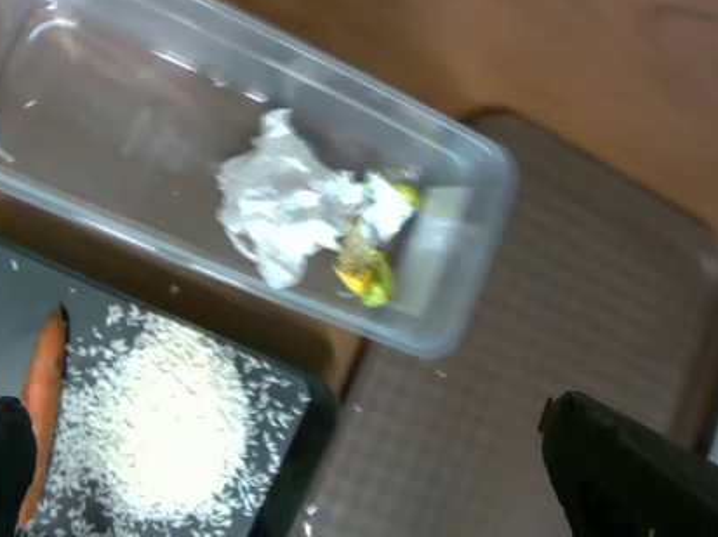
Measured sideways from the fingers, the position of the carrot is 0.147 metres to the left.
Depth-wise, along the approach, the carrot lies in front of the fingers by 0.202 metres.
